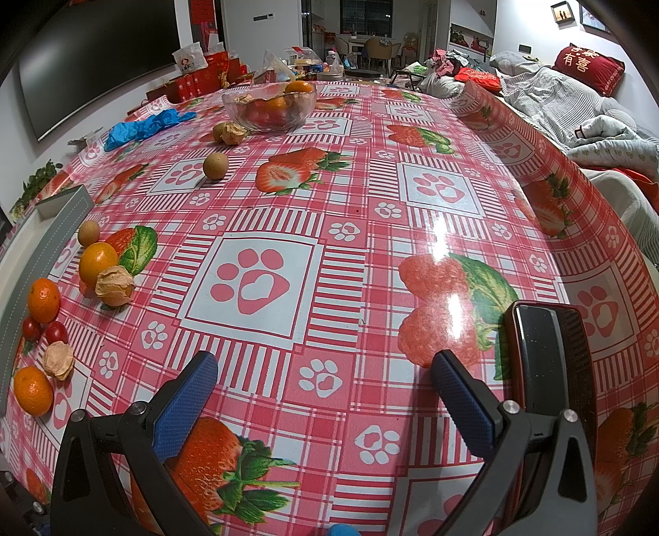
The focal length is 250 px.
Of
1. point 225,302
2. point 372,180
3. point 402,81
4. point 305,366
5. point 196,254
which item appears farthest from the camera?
point 402,81

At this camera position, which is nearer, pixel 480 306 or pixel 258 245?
pixel 480 306

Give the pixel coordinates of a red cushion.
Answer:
(587, 68)

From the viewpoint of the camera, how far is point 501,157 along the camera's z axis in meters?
0.242

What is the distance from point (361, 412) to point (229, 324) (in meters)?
0.079

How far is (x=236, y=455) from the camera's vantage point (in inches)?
3.43

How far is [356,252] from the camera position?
0.501 feet

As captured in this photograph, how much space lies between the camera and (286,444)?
0.092m

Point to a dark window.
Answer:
(365, 16)

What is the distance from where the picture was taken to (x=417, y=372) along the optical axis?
0.110 metres

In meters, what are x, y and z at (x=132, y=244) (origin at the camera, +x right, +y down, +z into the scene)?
(-0.158, -0.031, 0.166)

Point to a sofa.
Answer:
(577,103)

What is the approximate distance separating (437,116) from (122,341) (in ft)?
1.630

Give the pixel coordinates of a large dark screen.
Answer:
[103,54]

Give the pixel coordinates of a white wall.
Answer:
[12,123]

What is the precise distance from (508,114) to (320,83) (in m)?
0.397

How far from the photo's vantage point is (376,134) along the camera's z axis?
0.264 m

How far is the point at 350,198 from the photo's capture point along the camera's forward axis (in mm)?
186

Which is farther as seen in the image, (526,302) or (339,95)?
(339,95)

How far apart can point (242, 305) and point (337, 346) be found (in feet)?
0.181

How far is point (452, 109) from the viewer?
36.8 cm

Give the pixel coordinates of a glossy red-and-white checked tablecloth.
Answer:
[370,215]

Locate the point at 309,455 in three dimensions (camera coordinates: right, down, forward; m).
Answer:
(-0.005, 0.073, 0.089)
